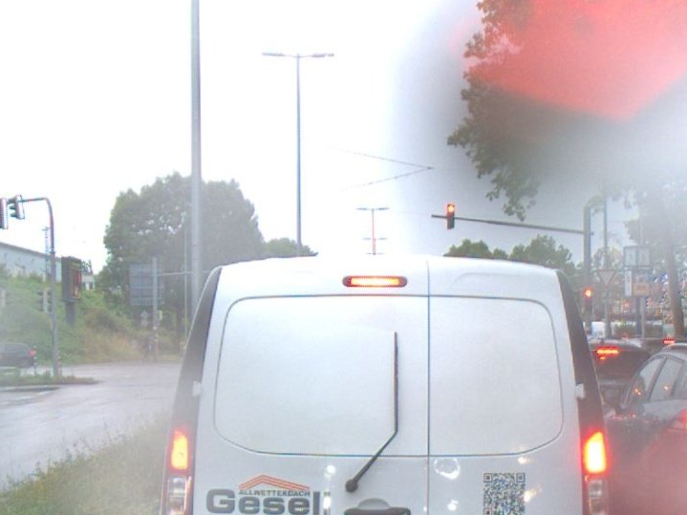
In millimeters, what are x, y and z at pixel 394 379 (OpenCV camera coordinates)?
(181, 414, 5471)

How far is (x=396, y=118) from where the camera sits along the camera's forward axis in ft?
17.8

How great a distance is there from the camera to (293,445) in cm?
549

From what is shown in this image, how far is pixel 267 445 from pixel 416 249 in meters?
0.85

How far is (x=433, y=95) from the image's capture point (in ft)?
18.1

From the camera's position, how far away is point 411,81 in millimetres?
5428

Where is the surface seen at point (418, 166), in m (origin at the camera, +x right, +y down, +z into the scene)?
(0.27, -0.30, 5.46)

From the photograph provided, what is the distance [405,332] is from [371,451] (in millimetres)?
419

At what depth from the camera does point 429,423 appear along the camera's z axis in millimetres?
5423

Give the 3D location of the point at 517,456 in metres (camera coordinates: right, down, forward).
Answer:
(0.62, 0.67, 5.45)

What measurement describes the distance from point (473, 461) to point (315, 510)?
0.58 meters

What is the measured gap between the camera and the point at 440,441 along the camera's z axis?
5.44 meters

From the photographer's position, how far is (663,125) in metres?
35.6

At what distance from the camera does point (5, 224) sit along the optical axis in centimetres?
6093

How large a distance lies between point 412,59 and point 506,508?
5.10ft

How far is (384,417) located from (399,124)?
1.00 metres

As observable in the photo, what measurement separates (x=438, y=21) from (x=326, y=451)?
1.52 metres

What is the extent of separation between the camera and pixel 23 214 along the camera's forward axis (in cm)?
5887
